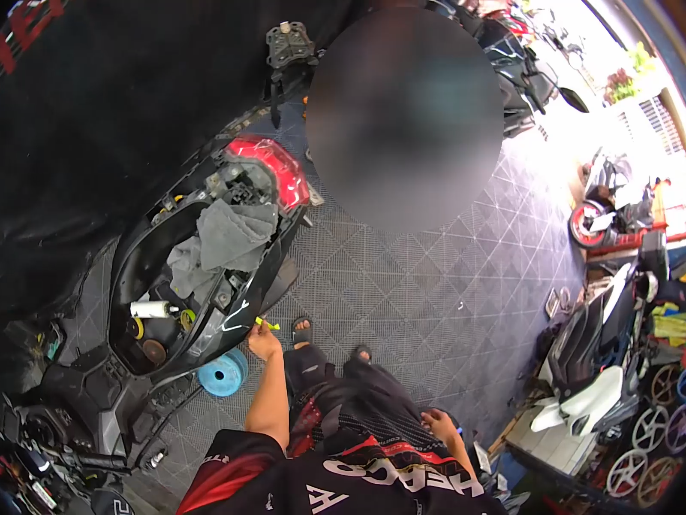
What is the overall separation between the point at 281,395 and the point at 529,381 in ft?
8.115

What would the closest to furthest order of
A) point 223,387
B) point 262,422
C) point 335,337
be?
1. point 262,422
2. point 223,387
3. point 335,337

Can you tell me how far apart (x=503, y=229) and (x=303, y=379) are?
6.371 ft

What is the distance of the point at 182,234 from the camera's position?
73.4 centimetres

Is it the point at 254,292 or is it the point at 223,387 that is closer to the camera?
the point at 254,292

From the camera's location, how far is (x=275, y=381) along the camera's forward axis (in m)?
0.532

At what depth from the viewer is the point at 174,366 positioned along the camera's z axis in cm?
65.5

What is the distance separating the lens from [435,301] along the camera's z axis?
5.340ft

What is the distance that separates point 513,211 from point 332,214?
5.172 feet

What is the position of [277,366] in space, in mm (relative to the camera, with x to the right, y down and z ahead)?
(-156, 264, 589)

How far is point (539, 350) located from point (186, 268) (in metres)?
2.583

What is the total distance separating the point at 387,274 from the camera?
1.587 meters

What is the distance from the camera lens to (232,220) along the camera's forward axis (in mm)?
546

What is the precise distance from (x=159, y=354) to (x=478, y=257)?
1.978 metres

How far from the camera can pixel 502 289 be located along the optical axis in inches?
70.43

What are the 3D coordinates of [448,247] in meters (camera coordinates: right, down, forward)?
(0.730, -0.068, 1.719)

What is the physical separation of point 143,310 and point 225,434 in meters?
0.671

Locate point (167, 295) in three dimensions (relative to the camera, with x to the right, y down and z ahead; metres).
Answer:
(-0.622, 0.136, 0.782)

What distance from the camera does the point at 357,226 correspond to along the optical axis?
5.199 ft

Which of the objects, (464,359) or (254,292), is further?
(464,359)

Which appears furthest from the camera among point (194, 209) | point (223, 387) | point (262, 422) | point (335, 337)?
point (335, 337)

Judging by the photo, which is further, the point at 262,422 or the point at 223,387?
the point at 223,387

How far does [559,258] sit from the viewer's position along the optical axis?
205.9 cm
